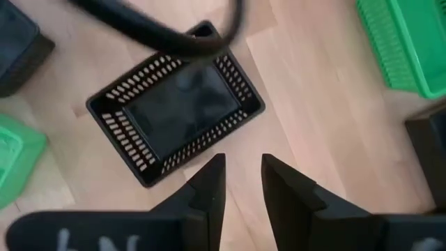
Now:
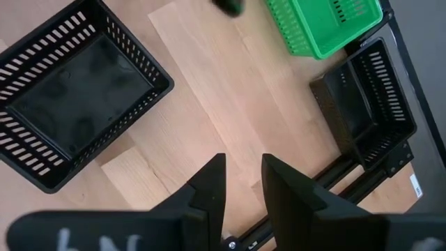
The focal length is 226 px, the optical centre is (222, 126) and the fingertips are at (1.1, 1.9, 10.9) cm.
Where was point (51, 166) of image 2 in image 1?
[147, 163]
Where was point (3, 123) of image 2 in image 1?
[121, 122]
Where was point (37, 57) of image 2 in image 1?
[154, 71]
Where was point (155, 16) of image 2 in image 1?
[252, 40]
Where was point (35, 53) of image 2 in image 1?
[154, 68]
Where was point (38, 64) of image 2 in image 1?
[153, 76]
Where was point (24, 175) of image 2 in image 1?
[131, 168]
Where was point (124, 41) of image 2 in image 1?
[224, 62]
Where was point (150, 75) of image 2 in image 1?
[240, 95]
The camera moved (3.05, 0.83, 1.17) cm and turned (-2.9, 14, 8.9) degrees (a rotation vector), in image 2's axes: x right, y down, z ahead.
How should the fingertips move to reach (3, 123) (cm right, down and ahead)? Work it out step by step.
Match in image 1: (121, 122)
Lens distortion: small
Without the rotation = (121, 122) rotated by (2.9, -14, -8.9) degrees = (45, 132)
Shift in x = 45 − 3 = 42 px
Pixels from centre = 45 − 222 = -177 px
Depth = (focal length × move right − pixels from centre × move ahead) ÷ shift = (226 × 3.05 − (-177) × 1.17) ÷ 42 = (689.3 − (-207.09)) ÷ 42 = 896.39 ÷ 42 = 21.3 cm
Right of the camera ≈ -20.9 cm
Down from the camera ≈ -0.2 cm
Offset = (right, down, depth) − fingertips = (-20.9, -0.2, 21.3) − (1.1, 1.9, 10.9) = (-22.0, -2.1, 10.4) cm
Is that point where the fingertips would close? no
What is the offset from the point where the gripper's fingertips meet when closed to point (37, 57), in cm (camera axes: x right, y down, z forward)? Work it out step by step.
Match in image 1: (154, 71)
Lens distortion: small
Without the rotation = (154, 71) rotated by (2.9, -14, -8.9) degrees = (76, 69)
Shift in x = 76 − 37 = 39 px
Pixels from centre = 76 − 222 = -146 px
Depth = (focal length × move right − pixels from centre × move ahead) ÷ shift = (226 × 3.05 − (-146) × 1.17) ÷ 39 = (689.3 − (-170.82)) ÷ 39 = 860.12 ÷ 39 = 22.1 cm
Right of the camera ≈ -18.3 cm
Down from the camera ≈ -6.8 cm
Offset = (right, down, depth) − fingertips = (-18.3, -6.8, 22.1) − (1.1, 1.9, 10.9) = (-19.4, -8.7, 11.2) cm
Is that point where the fingertips would close? no
